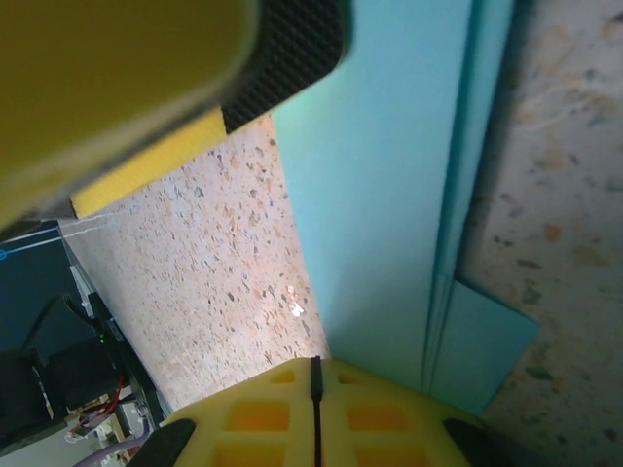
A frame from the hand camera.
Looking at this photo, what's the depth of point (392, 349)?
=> In this image, the depth of point (392, 349) is roughly 7.2cm.
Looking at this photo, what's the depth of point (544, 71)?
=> In this image, the depth of point (544, 71) is roughly 4.0cm.
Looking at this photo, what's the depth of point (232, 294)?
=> In this image, the depth of point (232, 294) is roughly 12.9cm.
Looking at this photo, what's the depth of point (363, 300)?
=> In this image, the depth of point (363, 300) is roughly 7.3cm.
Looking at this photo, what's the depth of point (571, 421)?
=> In this image, the depth of point (571, 421) is roughly 5.1cm.
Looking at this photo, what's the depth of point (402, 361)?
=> In this image, the depth of point (402, 361) is roughly 7.1cm.
